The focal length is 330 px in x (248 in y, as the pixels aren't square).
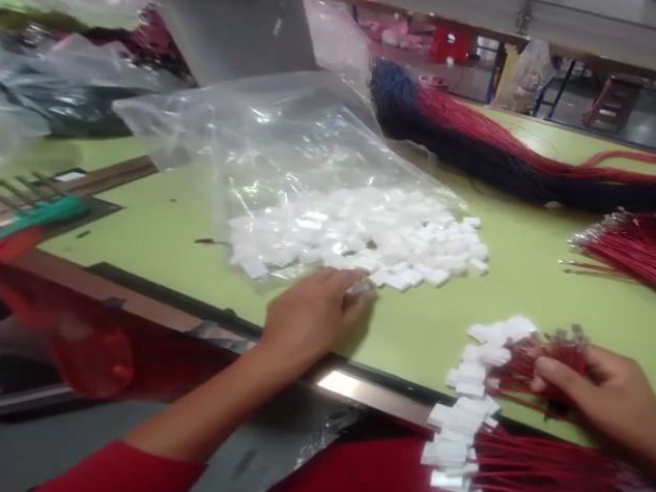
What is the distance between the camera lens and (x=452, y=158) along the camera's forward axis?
62.5 cm

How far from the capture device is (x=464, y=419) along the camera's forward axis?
0.808ft

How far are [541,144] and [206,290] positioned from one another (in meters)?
0.745

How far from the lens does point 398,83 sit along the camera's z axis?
2.900 ft

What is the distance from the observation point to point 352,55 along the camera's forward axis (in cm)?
77.5

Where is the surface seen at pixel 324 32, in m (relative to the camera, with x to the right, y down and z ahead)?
(0.004, -0.554, 0.737)

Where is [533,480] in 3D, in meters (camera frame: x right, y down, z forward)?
(0.159, 0.265, 0.227)

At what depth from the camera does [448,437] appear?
0.246 m

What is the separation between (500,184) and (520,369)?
16.89 inches

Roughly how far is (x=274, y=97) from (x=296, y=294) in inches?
13.34

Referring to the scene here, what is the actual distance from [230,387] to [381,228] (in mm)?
264

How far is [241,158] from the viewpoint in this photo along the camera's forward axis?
497 millimetres

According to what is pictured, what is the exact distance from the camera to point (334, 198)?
0.507 m

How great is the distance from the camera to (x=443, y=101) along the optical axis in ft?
2.811

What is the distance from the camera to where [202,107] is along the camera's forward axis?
459 millimetres

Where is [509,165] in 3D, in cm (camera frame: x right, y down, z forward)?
(32.7, -20.9, 56.3)
